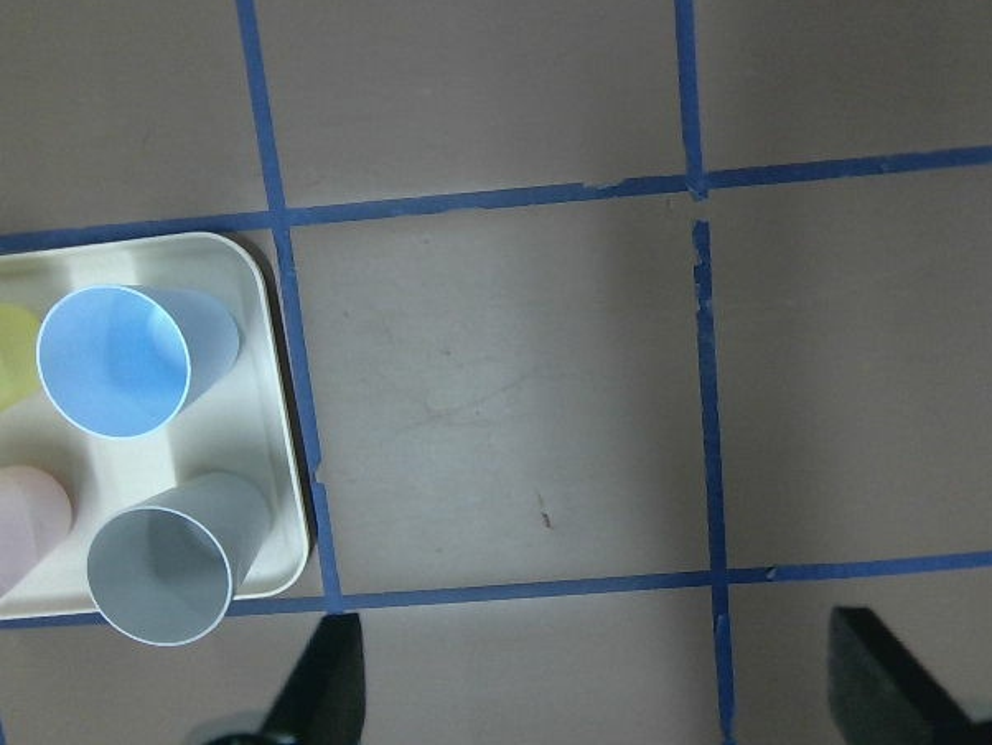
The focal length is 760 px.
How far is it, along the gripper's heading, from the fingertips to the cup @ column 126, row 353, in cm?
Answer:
about 27.2 cm
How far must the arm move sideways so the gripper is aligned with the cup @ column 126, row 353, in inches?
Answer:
left 9.5 in
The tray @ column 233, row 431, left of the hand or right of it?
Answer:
left
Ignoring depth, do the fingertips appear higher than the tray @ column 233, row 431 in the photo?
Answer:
no
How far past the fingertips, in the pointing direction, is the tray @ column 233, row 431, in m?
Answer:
about 0.297 m
